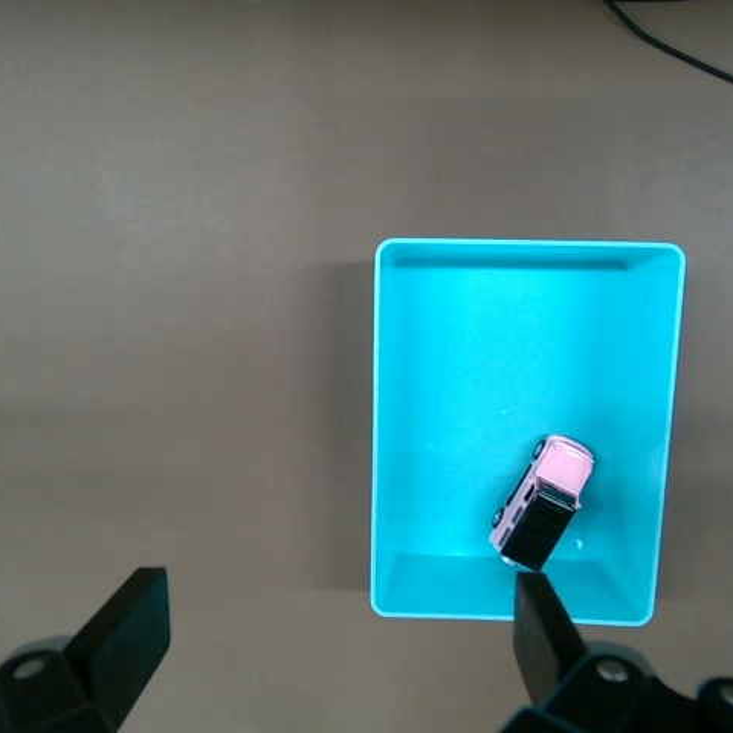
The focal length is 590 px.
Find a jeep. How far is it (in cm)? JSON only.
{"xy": [544, 500], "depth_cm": 52.6}
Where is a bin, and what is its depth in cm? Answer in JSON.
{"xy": [506, 367], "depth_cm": 57.2}
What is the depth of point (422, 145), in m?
0.544
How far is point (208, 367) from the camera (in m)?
0.585
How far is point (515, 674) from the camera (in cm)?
61.9
